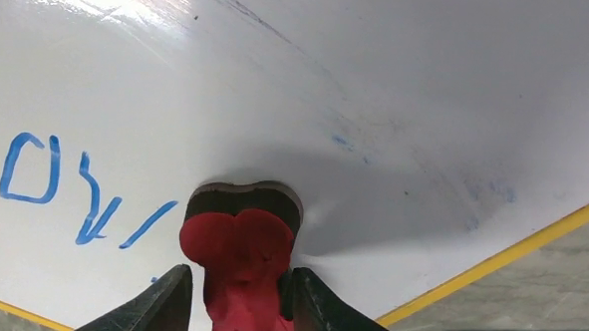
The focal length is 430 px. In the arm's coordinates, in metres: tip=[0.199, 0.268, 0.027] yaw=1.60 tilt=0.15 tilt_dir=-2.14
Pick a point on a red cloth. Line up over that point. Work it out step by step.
Red cloth: pixel (238, 245)
Going straight down, the gripper lands at: (243, 275)
Offset right in the picture: about 0.001 m
Offset up in the picture: about 0.024 m
Picture right, in the arm's axes = (cos(yaw), sin(yaw)) = (cos(1.60), sin(1.60)) = (-0.029, 1.000)
Picture up, in the arm's axes = (-sin(yaw), cos(yaw)) = (-1.000, -0.029)
Move = offset right * picture right + offset up * picture up = 0.001 * (-0.029, 1.000) + 0.024 * (-1.000, -0.029) = (-0.024, 0.000) m
New position = tip + move = (0.199, 0.268) + (-0.024, 0.000) = (0.175, 0.268) m
Distance to move = sqrt((-0.024)^2 + 0.000^2) = 0.024 m
Lined up before moving (within 0.02 m)? 0.024 >= 0.02, so no
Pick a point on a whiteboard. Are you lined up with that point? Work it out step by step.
Whiteboard: pixel (449, 108)
Going straight down, the gripper lands at: (243, 275)
Offset right in the picture: about 0.054 m
Offset up in the picture: about 0.060 m
Picture right, in the arm's axes = (cos(yaw), sin(yaw)) = (cos(1.60), sin(1.60)) = (-0.029, 1.000)
Picture up, in the arm's axes = (-sin(yaw), cos(yaw)) = (-1.000, -0.029)
Move = offset right * picture right + offset up * picture up = 0.054 * (-0.029, 1.000) + 0.060 * (-1.000, -0.029) = (-0.062, 0.052) m
New position = tip + move = (0.199, 0.268) + (-0.062, 0.052) = (0.137, 0.320) m
Distance to move = sqrt((-0.062)^2 + 0.052^2) = 0.081 m
Lined up (within 0.02 m)? 0.081 >= 0.02, so no
